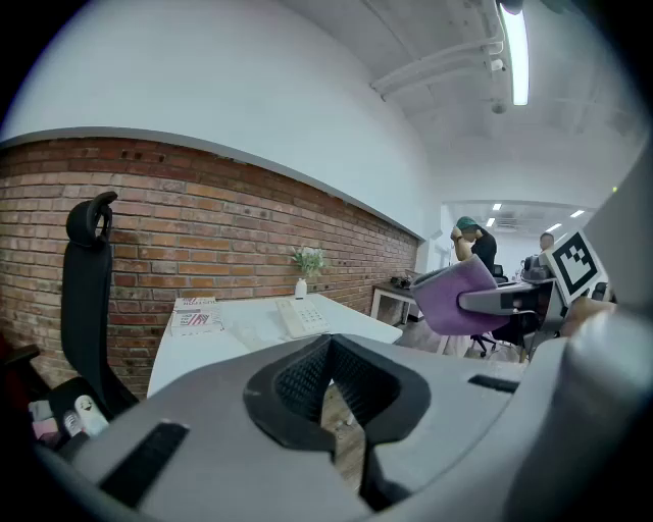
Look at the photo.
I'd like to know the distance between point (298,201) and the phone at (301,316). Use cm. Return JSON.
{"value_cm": 66.0}

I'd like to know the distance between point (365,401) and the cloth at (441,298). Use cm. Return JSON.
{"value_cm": 20.1}

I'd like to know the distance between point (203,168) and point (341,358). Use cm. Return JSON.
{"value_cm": 86.6}

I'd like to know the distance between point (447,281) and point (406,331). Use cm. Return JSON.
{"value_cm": 246.3}

